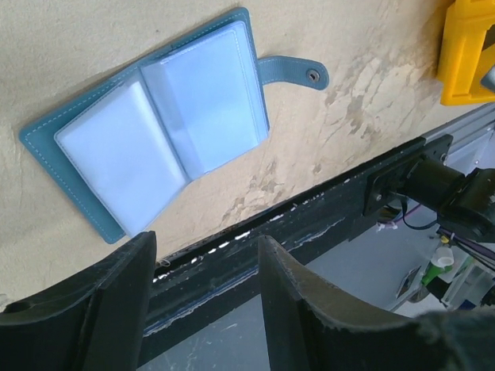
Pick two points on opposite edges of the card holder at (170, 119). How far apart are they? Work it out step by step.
True size ≈ 15.1 cm
Edge pixels: (66, 192), (255, 51)
Size in the image = √((255 - 66)² + (192 - 51)²) = 236 px
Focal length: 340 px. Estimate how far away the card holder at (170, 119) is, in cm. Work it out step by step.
Depth = focal length · true size / size in the image = 340 · 15.1 / 236 = 21.8 cm
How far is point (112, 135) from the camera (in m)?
0.198
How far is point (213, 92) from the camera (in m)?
0.228
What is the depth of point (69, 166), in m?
0.197
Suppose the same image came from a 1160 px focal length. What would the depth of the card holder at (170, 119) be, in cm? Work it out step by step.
Depth = focal length · true size / size in the image = 1160 · 15.1 / 236 = 74.2 cm
